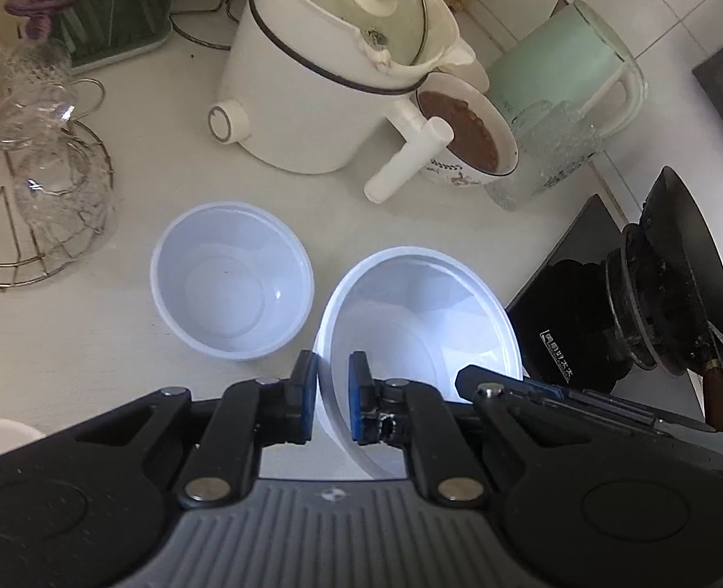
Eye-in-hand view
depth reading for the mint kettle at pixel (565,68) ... 486 millimetres
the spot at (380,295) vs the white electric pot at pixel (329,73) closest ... the spot at (380,295)
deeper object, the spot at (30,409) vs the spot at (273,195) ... the spot at (273,195)
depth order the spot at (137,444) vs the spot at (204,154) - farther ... the spot at (204,154)
